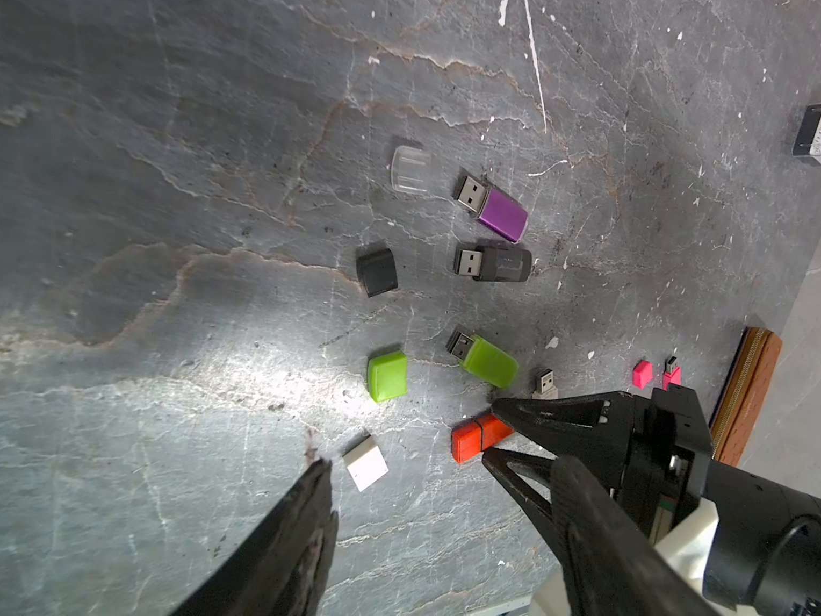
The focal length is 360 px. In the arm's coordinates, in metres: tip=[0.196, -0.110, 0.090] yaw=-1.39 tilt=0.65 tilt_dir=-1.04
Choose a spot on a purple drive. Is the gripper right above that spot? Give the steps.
Purple drive: pixel (497, 211)
Where the gripper would land: (339, 363)
Offset right in the picture ≈ 0.082 m
Offset up in the picture ≈ 0.058 m
Picture right, in the arm's axes = (cos(yaw), sin(yaw)) = (cos(-1.39), sin(-1.39)) = (0.180, -0.984)
Picture up, in the arm's axes = (-sin(yaw), cos(yaw)) = (0.984, 0.180)
Move = offset right × picture right + offset up × picture up = 0.082 × (0.180, -0.984) + 0.058 × (0.984, 0.180) = (0.072, -0.070) m
New position = tip + move = (0.196, -0.110) + (0.072, -0.070) = (0.268, -0.180) m
Distance to move = √(0.072² + (-0.070)²) = 0.100 m
Lined up (within 0.02 m)? 0.100 ≥ 0.02, so no
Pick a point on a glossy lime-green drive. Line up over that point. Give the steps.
Glossy lime-green drive: pixel (487, 362)
Where the gripper would land: (339, 363)
Offset right in the picture ≈ 0.079 m
Offset up in the picture ≈ -0.018 m
Picture right, in the arm's axes = (cos(yaw), sin(yaw)) = (cos(-1.39), sin(-1.39)) = (0.180, -0.984)
Picture up, in the arm's axes = (-sin(yaw), cos(yaw)) = (0.984, 0.180)
Move = offset right × picture right + offset up × picture up = 0.079 × (0.180, -0.984) + (-0.018) × (0.984, 0.180) = (-0.003, -0.081) m
New position = tip + move = (0.196, -0.110) + (-0.003, -0.081) = (0.193, -0.191) m
Distance to move = √((-0.003)² + (-0.081)²) = 0.081 m
Lined up before moving (within 0.02 m)? 0.081 ≥ 0.02, so no
